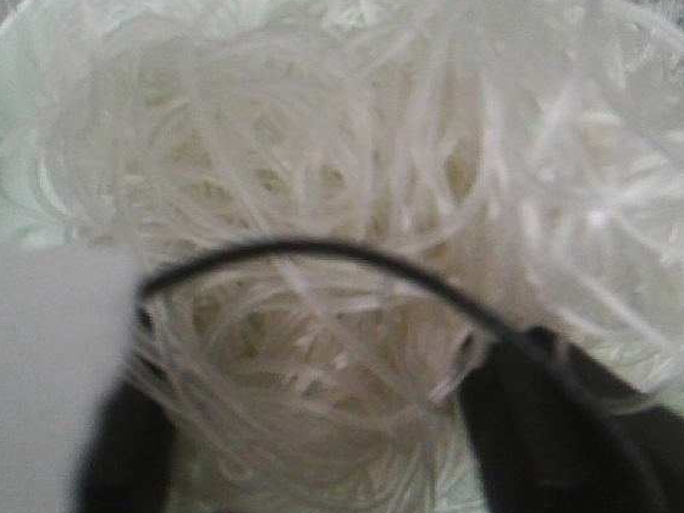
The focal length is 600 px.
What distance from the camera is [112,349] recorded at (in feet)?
0.315

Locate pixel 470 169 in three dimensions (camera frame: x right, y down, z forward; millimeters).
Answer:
(26, -17, 119)

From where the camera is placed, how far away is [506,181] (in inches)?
4.69

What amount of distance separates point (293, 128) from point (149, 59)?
0.036m

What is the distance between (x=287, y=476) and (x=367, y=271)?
4.0cm

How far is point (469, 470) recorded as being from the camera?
12.1 centimetres

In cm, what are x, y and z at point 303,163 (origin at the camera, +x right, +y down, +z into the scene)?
(-0.8, -1.9, 11.8)

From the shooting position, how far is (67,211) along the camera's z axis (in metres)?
0.124

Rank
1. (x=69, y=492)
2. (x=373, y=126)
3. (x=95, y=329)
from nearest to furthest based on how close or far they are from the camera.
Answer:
1. (x=69, y=492)
2. (x=95, y=329)
3. (x=373, y=126)

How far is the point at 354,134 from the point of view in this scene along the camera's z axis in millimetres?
117

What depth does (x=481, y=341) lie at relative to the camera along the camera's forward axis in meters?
0.106

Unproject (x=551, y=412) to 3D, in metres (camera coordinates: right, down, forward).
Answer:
(0.030, 0.022, 0.088)

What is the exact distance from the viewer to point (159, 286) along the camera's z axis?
0.351 ft

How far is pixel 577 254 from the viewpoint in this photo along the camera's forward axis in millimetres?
122

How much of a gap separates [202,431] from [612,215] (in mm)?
91

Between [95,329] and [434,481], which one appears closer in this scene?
[95,329]

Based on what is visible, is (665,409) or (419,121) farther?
(419,121)

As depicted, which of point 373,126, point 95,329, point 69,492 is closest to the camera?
point 69,492

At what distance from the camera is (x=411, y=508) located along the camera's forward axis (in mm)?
121

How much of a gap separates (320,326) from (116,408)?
39 millimetres

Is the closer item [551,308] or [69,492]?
[69,492]

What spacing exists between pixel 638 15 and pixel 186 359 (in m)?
0.132

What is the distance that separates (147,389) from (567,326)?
8.1 cm
